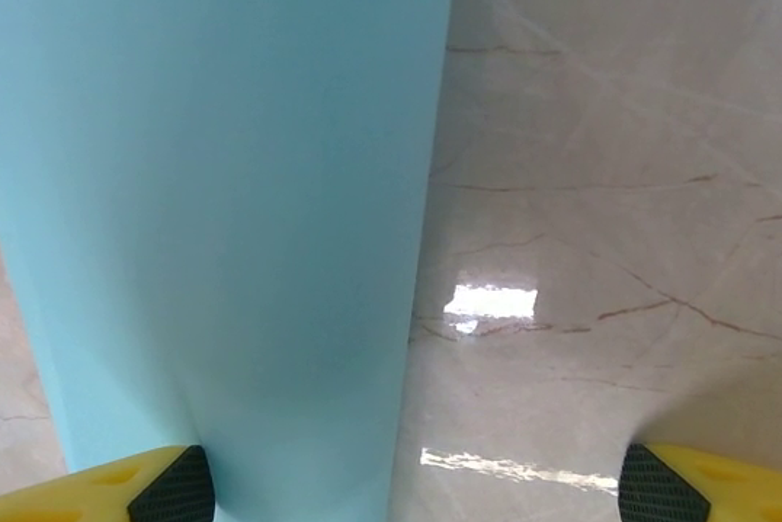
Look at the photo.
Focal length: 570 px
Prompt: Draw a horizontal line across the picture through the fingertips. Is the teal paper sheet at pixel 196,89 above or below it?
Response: above

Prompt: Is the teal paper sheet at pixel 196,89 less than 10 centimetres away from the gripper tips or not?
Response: yes

